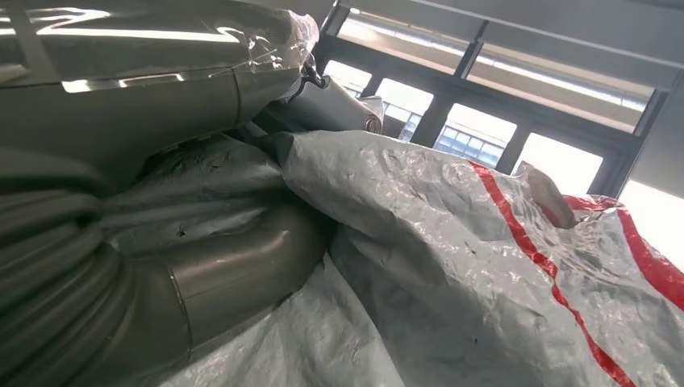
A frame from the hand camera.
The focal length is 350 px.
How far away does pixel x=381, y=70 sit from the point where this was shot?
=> Looks like 2951 mm.
